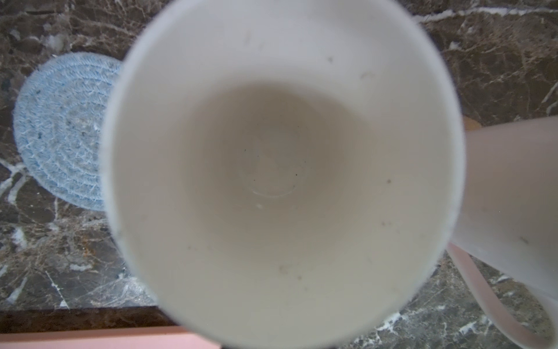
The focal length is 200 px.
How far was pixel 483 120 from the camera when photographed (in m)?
0.182

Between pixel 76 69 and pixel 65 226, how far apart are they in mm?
109

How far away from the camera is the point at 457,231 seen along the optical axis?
11.3 cm

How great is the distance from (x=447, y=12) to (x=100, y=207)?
1.043 feet

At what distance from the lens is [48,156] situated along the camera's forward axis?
13.9 centimetres

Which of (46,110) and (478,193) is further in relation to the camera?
(46,110)

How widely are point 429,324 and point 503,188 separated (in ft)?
0.613

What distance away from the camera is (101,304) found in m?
0.161

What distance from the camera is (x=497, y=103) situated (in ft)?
0.595

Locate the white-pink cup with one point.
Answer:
(513, 187)

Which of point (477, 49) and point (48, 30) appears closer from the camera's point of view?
point (48, 30)

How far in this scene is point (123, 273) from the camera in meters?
0.160

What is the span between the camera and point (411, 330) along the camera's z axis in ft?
0.652

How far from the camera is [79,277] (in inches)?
6.16

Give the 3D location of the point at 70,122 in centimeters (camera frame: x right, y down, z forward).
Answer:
(-14.7, -3.4, 13.8)

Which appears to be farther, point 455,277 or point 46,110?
point 455,277

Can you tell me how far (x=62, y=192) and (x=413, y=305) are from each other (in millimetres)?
318

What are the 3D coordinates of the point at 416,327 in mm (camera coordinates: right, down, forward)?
(141, 147, 199)
